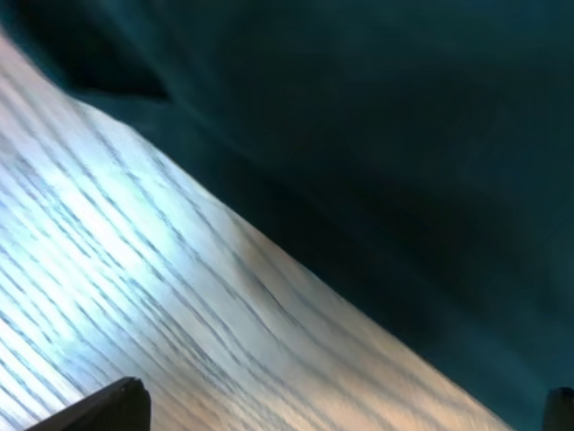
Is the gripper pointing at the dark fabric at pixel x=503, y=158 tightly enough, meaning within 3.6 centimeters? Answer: No.
